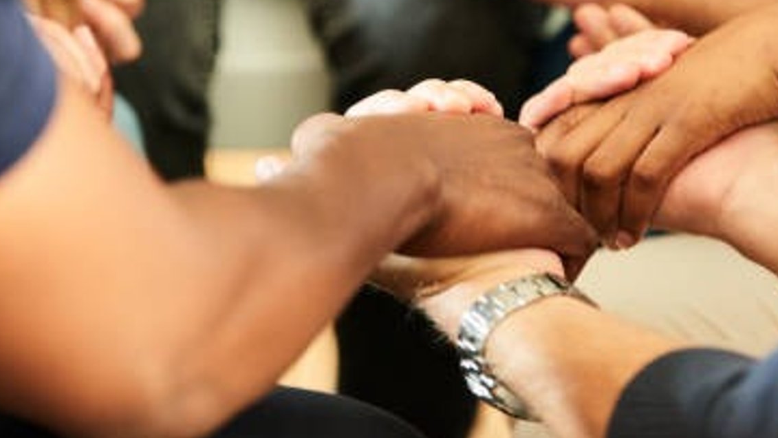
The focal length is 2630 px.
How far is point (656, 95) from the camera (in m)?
1.399
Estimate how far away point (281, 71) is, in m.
1.701
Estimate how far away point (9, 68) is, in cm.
105.1
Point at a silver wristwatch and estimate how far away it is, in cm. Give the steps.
Pixel: (487, 324)
Edge pixels: (474, 392), (530, 275)
Size in pixels = sqrt((530 - 474)^2 + (392 - 275)^2) = 130 px
Real size: about 6.2 cm
Depth = focal length * real size / size in pixels = 2630 * 6.2 / 130 = 125.4 cm
